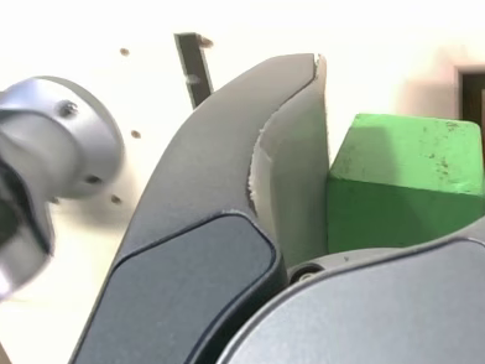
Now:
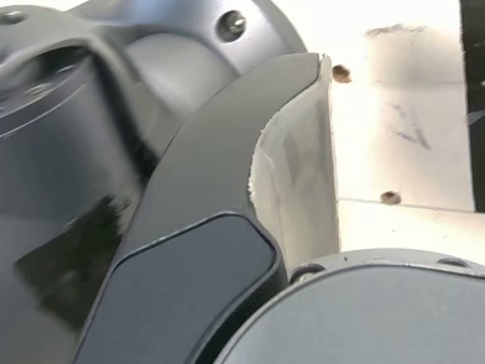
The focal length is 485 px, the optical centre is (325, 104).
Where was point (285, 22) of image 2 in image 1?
[101, 107]
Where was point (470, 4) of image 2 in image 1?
[194, 98]
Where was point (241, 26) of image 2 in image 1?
[74, 109]
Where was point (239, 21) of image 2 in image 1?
[73, 106]
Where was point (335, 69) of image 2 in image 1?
[132, 132]
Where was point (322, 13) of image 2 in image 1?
[121, 101]
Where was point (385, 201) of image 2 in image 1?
hidden
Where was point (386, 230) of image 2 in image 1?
hidden
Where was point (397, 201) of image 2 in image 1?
hidden
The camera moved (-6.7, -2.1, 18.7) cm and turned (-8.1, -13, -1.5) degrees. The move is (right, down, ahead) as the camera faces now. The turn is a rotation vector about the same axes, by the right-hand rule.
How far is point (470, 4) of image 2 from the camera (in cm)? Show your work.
In image 1: (194, 98)
Lens distortion: small
Corrected for the turn = (194, 98) rotated by (8.1, 13, 1.5) degrees = (307, 28)
Shift in x = 307 - 470 = -163 px
Pixels from centre = 307 - 325 = -18 px
Depth = (focal length * move right - pixels from centre * move ahead) / shift = (485 * (-6.7) - (-18) * 18.7) / (-163) = (-3249.5 - (-336.6)) / (-163) = -2912.9 / (-163) = 17.9 cm
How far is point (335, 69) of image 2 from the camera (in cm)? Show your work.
In image 1: (132, 132)
Lens distortion: small
Corrected for the turn = (132, 132) rotated by (8.1, 13, 1.5) degrees = (251, 60)
Shift in x = 251 - 335 = -84 px
Pixels from centre = 251 - 325 = -74 px
Depth = (focal length * move right - pixels from centre * move ahead) / shift = (485 * (-6.7) - (-74) * 18.7) / (-84) = (-3249.5 - (-1383.8)) / (-84) = -1865.7 / (-84) = 22.2 cm
